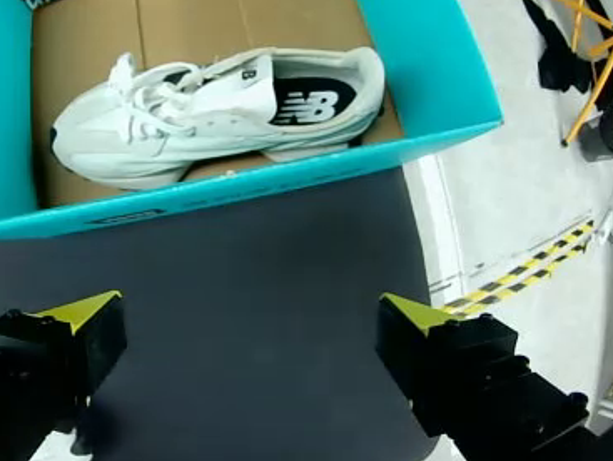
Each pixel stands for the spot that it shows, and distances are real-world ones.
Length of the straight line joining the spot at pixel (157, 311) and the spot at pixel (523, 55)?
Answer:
184.7 cm
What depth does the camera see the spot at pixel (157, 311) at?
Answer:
32.0 cm
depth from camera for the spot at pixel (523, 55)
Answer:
135.4 cm
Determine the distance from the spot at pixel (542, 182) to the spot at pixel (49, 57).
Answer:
175.9 cm
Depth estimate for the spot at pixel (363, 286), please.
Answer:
36.3 cm
